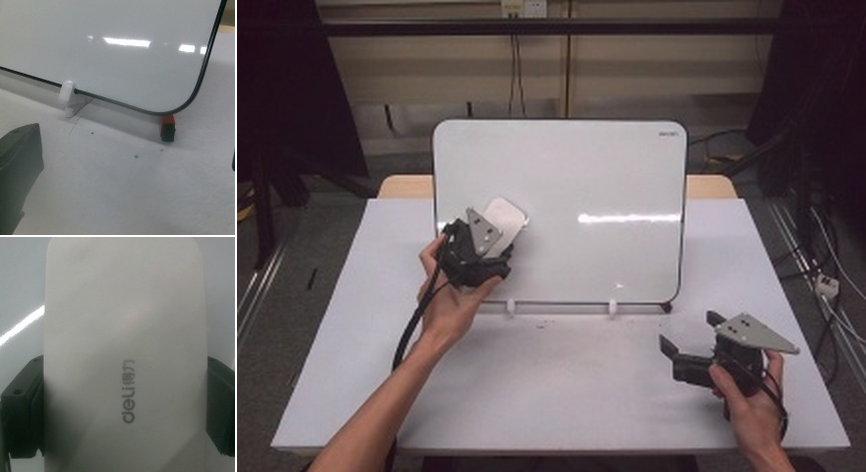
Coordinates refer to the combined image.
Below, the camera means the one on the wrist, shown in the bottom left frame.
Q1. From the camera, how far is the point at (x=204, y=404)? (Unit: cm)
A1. 8.4 cm.

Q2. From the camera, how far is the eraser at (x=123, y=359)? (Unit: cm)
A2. 8.1 cm.

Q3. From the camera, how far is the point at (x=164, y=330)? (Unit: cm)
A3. 8.3 cm.

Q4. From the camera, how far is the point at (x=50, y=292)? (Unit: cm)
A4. 8.0 cm.

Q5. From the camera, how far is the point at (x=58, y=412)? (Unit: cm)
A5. 7.9 cm.

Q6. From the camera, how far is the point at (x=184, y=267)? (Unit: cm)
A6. 8.5 cm.

